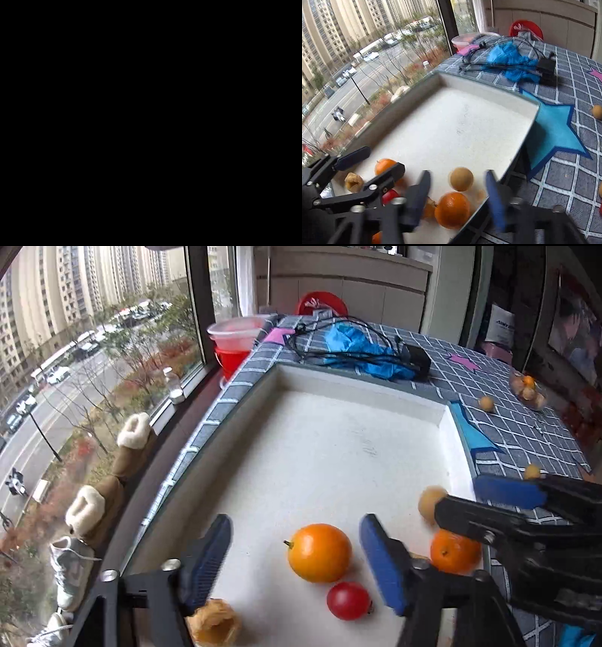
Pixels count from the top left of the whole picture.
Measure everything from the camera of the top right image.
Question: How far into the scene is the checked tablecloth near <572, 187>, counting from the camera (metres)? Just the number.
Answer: 0.109

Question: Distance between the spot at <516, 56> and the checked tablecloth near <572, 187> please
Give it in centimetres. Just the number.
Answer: 28.9

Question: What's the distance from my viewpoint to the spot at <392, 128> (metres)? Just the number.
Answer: 0.238

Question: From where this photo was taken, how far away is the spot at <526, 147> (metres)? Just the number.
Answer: 0.164

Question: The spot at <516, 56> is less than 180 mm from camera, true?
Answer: nope

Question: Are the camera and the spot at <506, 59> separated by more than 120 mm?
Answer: yep

